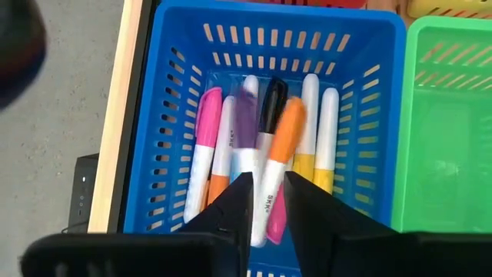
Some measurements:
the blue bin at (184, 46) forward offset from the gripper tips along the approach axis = 4.7 centimeters
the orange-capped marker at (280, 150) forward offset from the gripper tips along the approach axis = 3.3 centimeters
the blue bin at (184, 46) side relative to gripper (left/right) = Left
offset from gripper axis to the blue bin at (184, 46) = 4.4 centimeters to the left / 5.7 centimeters up
